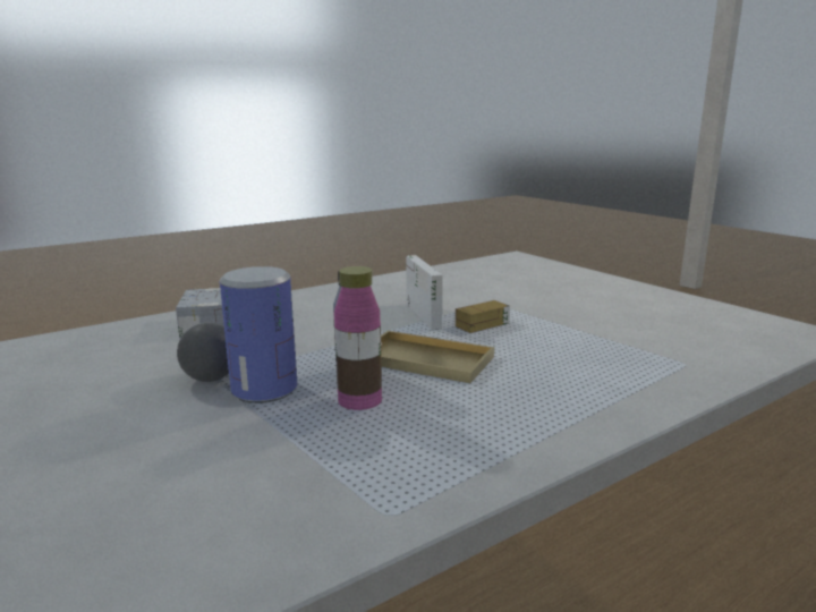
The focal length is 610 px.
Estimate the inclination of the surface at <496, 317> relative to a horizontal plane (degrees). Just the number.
90
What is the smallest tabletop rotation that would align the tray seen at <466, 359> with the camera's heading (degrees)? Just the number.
64
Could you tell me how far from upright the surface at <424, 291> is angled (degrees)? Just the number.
0
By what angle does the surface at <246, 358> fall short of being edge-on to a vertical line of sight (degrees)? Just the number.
0
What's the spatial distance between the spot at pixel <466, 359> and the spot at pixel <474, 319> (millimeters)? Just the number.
99
